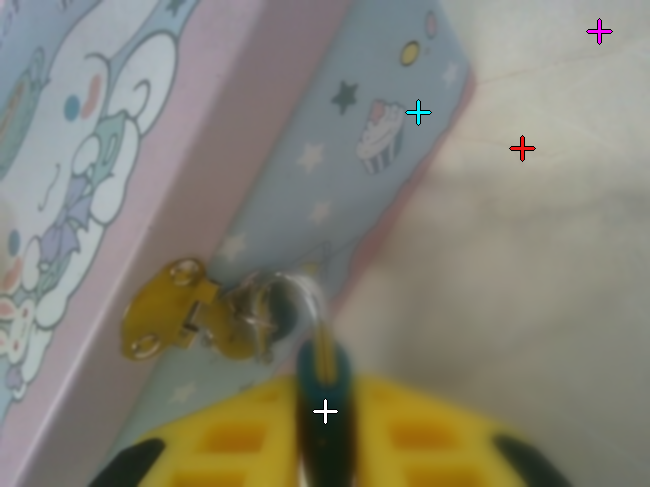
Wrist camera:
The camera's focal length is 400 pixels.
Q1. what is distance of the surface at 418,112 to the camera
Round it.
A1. 0.10 meters.

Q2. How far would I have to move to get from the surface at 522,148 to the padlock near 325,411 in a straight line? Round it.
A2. 0.08 meters.

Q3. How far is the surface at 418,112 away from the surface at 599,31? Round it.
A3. 0.05 meters.

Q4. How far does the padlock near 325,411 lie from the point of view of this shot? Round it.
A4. 0.07 meters.

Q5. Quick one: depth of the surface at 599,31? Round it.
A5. 0.10 meters.

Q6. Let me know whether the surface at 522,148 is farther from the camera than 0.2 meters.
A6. No.

